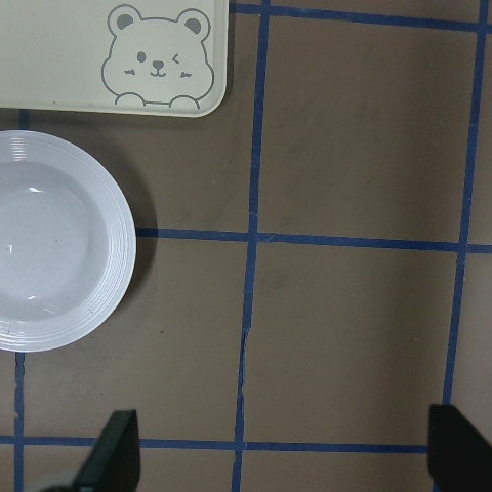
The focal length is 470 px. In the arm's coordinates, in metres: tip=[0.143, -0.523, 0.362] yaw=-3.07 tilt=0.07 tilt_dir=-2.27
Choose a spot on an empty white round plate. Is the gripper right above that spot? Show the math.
Empty white round plate: pixel (23, 241)
Spot straight below the gripper: (240, 285)
Gap right in the image ≈ -0.228 m
Gap up in the image ≈ 0.053 m
Image right, in the arm's axes = (cos(yaw), sin(yaw)) = (cos(-3.07), sin(-3.07)) = (-0.997, -0.072)
Image up, in the arm's axes = (-sin(yaw), cos(yaw)) = (0.072, -0.997)
Move = gap right * image right + gap up * image up = -0.228 * (-0.997, -0.072) + 0.053 * (0.072, -0.997) = (0.231, -0.036) m
New position = tip + move = (0.143, -0.523) + (0.231, -0.036) = (0.374, -0.559) m
Length of the move = sqrt(0.231^2 + (-0.036)^2) = 0.234 m
Lined up (within 0.02 m)? 0.234 >= 0.02, so no
